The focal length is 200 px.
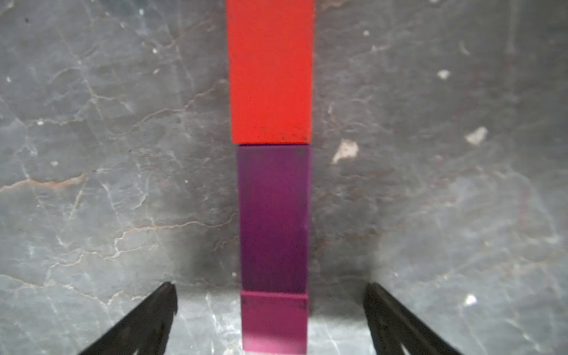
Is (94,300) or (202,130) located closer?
(202,130)

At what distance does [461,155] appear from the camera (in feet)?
0.270

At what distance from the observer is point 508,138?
8.0 centimetres

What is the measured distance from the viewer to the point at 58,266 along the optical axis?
11.0cm

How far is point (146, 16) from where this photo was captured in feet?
0.270

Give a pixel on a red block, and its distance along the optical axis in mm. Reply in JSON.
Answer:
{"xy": [270, 70], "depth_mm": 68}

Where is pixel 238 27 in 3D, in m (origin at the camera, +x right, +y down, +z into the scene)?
(-0.012, -0.047, 0.066)

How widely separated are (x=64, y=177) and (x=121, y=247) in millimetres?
43

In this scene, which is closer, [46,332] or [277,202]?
[277,202]

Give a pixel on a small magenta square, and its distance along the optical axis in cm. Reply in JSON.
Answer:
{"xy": [274, 319], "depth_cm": 8.7}

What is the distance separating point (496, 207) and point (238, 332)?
0.440 feet

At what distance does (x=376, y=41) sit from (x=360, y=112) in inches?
0.98

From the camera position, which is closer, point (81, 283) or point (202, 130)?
point (202, 130)

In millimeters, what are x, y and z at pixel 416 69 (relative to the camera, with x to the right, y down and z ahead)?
(55, -40, 78)

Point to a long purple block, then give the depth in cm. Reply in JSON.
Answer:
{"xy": [273, 218], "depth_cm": 7.8}

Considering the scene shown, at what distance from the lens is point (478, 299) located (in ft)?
0.306

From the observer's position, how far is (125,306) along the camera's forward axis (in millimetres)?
111

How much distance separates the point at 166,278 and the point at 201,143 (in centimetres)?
7.0

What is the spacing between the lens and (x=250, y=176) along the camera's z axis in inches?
3.01

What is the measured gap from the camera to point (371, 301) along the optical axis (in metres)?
0.088
